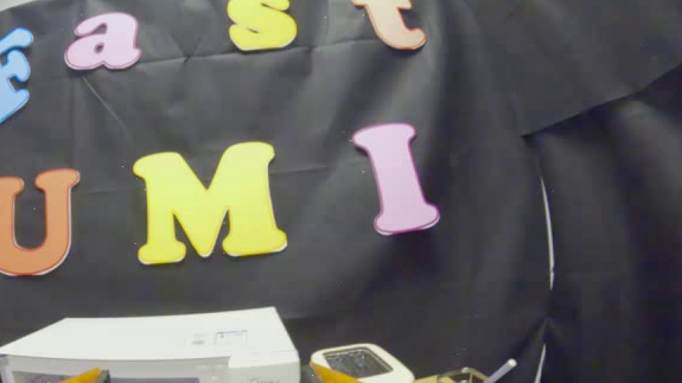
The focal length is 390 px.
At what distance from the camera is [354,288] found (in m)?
0.876

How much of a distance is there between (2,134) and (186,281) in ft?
2.169

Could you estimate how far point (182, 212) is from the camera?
0.834 metres

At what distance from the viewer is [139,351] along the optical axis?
0.402 metres

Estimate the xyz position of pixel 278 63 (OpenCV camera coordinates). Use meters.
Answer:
(-0.144, -0.389, 0.969)

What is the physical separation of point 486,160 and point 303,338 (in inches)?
28.10

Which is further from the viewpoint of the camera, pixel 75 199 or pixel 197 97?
pixel 197 97

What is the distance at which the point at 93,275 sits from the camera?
2.417ft

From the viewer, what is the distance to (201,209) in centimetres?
84.8

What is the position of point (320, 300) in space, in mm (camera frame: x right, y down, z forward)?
(-36, 283, 856)

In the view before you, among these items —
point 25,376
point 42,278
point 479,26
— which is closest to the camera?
point 25,376

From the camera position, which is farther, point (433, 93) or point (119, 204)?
point (433, 93)

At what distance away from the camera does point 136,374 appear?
36.4cm

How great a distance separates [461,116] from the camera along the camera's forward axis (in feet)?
3.432

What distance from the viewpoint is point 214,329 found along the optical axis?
0.534 metres

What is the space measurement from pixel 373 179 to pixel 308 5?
0.630m

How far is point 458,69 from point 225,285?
95.4 cm

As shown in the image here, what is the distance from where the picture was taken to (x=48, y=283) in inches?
26.82

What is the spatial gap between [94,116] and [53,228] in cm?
34.5

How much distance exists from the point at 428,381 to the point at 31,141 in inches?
46.27

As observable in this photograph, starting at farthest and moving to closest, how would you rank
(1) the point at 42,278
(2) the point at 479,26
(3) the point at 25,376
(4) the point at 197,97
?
1. (2) the point at 479,26
2. (4) the point at 197,97
3. (1) the point at 42,278
4. (3) the point at 25,376

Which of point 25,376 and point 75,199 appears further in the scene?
point 75,199

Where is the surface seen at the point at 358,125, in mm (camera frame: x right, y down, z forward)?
(53, -191, 982)
